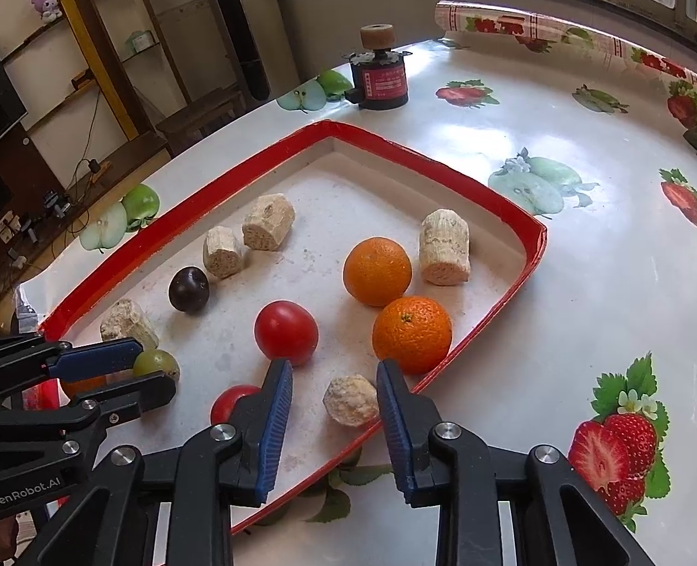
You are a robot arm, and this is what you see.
Q1. Need depth of pixel <80, 99> from the camera.
(A) 121.1 cm
(B) 200.3 cm
(C) 331.4 cm
A1. A

Q2. Determine whether pixel <172, 255> is positioned at a distance of less than 10 cm from the camera.
(A) Yes
(B) No
A2. B

Q3. Tell me how far into the scene pixel <418, 538> sits, measured from the camera.
(A) 11.1 cm
(B) 5.1 cm
A3. A

Q4. what is distance of pixel <91, 282> to the camera
(A) 20.1 cm
(B) 31.7 cm
A4. A

Q5. Give me the range from the camera to pixel <360, 165>.
(A) 12.9 cm
(B) 18.3 cm
(C) 9.2 cm
(D) 25.8 cm
A5. D

